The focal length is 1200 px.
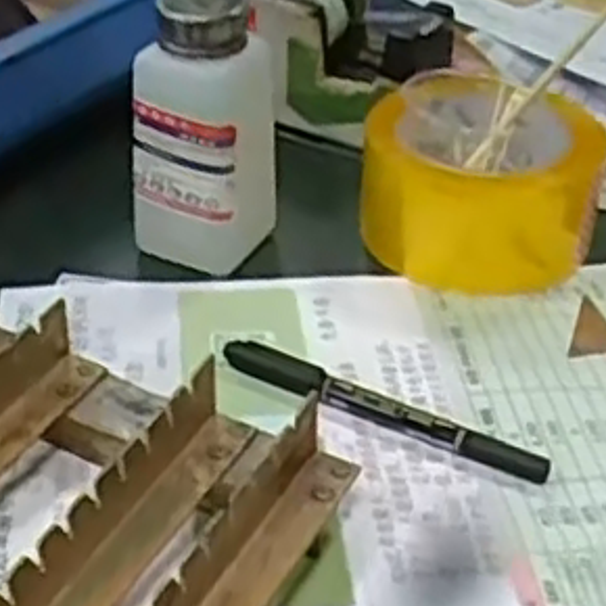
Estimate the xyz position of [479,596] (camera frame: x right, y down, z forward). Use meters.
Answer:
(0.059, 0.098, 0.411)

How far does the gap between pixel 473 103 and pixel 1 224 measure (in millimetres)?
234

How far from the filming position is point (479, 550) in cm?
42.4

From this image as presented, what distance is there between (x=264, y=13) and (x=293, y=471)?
293 mm

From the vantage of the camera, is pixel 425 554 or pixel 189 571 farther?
pixel 425 554

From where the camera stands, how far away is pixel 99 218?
56.6cm

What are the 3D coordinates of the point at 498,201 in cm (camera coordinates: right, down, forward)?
(8.5, -4.5, 53.2)

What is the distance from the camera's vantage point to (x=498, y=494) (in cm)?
44.8

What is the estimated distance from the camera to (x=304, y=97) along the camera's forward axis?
0.628 metres

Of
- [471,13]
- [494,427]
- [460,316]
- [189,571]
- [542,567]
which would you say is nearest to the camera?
[189,571]

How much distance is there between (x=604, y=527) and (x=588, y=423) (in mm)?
55

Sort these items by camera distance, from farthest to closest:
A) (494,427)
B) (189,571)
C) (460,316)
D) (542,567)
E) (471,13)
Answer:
(471,13) → (460,316) → (494,427) → (542,567) → (189,571)

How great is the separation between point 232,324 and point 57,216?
0.106m

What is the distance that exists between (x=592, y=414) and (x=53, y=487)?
21.2cm

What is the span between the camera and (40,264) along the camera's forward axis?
1.825ft

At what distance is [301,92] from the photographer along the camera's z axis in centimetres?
62.8

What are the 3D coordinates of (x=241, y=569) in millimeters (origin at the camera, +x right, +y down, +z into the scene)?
(-20, 86, 388)

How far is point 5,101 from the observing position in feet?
1.765

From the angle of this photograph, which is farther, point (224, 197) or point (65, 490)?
point (224, 197)

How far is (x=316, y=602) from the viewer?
16.00 inches

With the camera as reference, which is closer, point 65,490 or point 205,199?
point 65,490

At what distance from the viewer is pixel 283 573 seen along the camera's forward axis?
1.279ft

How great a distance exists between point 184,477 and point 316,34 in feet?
0.884
